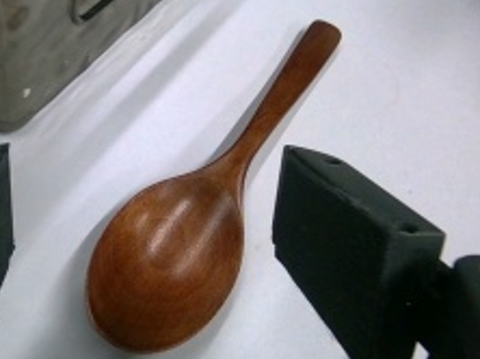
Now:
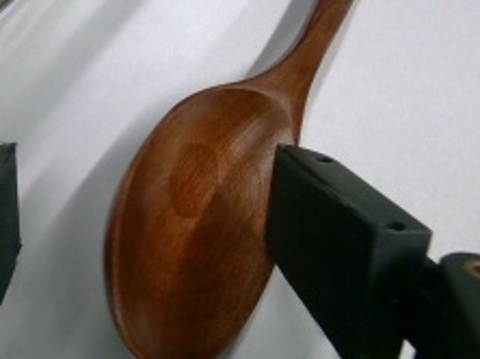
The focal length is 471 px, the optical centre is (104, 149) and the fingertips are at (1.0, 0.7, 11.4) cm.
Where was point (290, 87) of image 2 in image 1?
[227, 173]
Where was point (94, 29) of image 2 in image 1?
[106, 128]
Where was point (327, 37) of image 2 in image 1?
[259, 139]
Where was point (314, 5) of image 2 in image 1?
[253, 116]
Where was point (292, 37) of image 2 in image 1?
[235, 139]
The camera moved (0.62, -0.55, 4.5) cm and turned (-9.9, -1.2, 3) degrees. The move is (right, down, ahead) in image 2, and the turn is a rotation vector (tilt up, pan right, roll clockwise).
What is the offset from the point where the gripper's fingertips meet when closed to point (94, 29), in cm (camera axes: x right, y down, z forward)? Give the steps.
Match in image 1: (106, 128)
Lens distortion: small
Without the rotation = (106, 128) rotated by (9.9, 1.2, -3) degrees = (113, 45)
Disparity in x = 113 - 94 = 19 px
Pixels from centre = 113 - 104 = 9 px
Depth = (focal length × move right - pixels from centre × move ahead) / disparity = (471 × 0.62 - 9 × 4.5) / 19 = (292.02 - 40.5) / 19 = 251.52 / 19 = 13.2 cm
Right of the camera = (x - centre x) × depth / focal length = (94 - 104) × 13.2 / 471 = -0.3 cm
Down from the camera = (y - centre y) × depth / focal length = (29 - 149) × 13.2 / 471 = -3.4 cm
Offset = (right, down, depth) - fingertips = (-0.3, -3.4, 13.2) - (1.0, 0.7, 11.4) = (-1.3, -4.1, 1.8) cm
If I closed now, would that point be between the fingertips? no
